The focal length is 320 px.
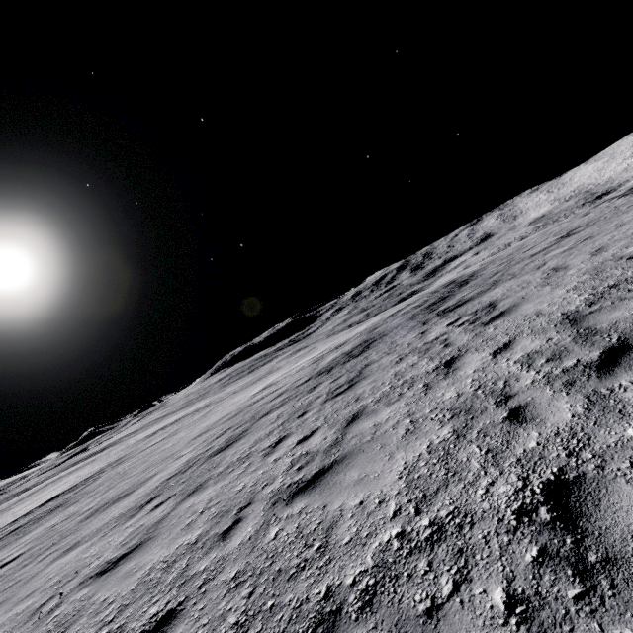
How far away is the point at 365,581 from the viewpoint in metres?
2.58

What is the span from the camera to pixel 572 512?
224cm

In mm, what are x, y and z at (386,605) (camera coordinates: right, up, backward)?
(506, -2101, -2299)

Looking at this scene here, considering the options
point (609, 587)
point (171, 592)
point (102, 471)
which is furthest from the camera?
point (102, 471)

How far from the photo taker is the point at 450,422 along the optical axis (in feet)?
13.7

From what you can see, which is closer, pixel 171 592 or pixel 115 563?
pixel 171 592

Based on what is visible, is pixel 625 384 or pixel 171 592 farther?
pixel 171 592

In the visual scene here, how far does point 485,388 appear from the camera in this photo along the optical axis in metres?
4.57

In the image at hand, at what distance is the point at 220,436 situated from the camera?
11.8 metres

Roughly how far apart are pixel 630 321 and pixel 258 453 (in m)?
7.01

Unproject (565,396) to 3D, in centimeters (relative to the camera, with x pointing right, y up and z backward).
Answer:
(273, -87, -347)

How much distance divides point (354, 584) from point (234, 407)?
15547mm

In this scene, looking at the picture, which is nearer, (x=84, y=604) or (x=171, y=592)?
(x=171, y=592)

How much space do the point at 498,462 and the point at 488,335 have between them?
4225 millimetres

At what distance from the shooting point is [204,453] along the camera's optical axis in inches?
410

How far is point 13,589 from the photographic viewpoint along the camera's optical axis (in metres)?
7.21

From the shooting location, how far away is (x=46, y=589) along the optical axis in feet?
20.0

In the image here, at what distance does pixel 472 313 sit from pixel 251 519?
801cm

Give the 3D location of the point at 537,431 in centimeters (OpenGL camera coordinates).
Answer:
(222, -116, -318)

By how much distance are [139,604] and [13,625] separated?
362 centimetres

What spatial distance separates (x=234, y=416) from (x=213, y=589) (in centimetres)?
1127

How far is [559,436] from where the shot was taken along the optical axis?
117 inches

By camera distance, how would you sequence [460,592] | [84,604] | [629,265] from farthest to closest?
[629,265] → [84,604] → [460,592]
